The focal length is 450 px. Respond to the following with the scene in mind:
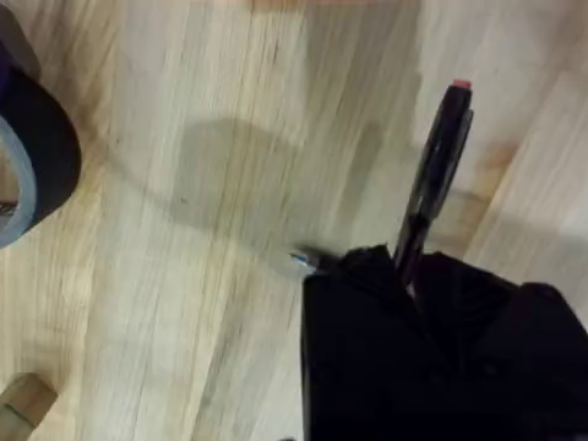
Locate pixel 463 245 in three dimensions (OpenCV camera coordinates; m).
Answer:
(0.107, 0.016, 0.281)

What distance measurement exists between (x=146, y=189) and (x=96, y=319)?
110 millimetres

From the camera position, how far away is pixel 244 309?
306 millimetres

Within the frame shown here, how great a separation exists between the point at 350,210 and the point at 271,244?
5.5 cm

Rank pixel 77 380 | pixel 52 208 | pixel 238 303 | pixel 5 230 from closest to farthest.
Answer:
pixel 5 230, pixel 52 208, pixel 238 303, pixel 77 380

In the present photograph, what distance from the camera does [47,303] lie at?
0.310m

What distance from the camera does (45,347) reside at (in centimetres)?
32.7

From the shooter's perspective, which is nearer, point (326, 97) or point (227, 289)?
point (326, 97)

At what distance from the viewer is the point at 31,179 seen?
220mm

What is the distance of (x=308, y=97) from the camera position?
24.6 cm

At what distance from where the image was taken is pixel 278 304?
30.4cm

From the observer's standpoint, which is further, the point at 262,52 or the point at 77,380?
the point at 77,380

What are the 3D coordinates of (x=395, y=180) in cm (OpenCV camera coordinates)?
(6.0, -2.4, 26.4)

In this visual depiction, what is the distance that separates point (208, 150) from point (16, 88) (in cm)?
10.0

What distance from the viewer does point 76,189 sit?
0.274m

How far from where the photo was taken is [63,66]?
0.798 ft

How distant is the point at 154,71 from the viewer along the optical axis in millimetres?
243

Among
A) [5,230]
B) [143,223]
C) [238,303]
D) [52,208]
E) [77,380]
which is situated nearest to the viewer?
[5,230]

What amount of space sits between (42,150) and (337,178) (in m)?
0.159

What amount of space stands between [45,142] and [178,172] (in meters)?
0.070

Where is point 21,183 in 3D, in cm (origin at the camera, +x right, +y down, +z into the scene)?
(-13.5, -1.8, 22.1)

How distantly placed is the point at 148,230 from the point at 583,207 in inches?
10.51

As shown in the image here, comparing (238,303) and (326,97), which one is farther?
(238,303)
